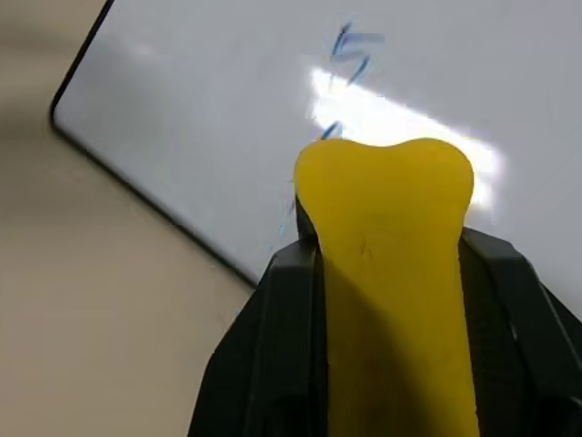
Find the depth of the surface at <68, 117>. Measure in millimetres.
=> 257 millimetres
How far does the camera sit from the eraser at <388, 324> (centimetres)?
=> 8.8 centimetres
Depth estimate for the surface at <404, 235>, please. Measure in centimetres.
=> 9.4 centimetres
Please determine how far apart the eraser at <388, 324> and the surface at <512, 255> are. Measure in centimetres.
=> 2.3 centimetres
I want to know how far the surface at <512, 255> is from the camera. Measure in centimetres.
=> 8.2 centimetres
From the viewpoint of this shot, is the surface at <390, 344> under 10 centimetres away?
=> yes
